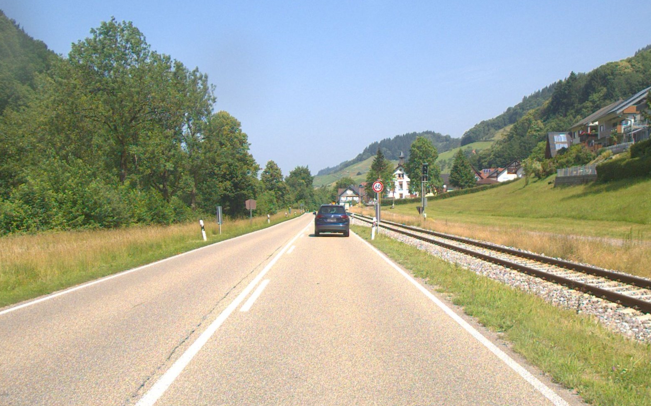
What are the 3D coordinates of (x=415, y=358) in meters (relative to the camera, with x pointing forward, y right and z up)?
(7.04, 0.96, -1.57)

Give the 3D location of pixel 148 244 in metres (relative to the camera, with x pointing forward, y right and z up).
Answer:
(23.66, -6.21, -1.38)

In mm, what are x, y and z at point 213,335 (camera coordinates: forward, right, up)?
(8082, -1340, -1521)

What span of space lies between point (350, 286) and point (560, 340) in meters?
6.09

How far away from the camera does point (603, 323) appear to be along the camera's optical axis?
9.08 m

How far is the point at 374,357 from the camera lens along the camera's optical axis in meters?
6.98

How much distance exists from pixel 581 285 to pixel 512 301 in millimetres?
5677

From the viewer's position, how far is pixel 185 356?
22.6 feet

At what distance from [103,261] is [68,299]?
682cm

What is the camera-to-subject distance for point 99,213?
148 feet

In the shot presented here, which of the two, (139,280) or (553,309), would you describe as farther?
(139,280)

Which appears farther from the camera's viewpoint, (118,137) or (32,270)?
(118,137)

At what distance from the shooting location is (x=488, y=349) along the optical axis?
737 centimetres

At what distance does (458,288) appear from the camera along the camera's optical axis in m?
13.0

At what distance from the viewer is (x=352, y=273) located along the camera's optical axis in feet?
52.7

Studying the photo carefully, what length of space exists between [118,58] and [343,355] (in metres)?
53.8

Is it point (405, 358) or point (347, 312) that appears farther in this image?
point (347, 312)

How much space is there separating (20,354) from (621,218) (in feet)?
137

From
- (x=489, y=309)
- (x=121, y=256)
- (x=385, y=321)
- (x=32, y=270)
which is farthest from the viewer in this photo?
(x=121, y=256)

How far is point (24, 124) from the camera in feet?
185

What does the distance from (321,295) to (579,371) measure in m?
6.31

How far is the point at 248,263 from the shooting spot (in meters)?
19.3

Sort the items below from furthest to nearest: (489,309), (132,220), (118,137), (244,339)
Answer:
(118,137)
(132,220)
(489,309)
(244,339)
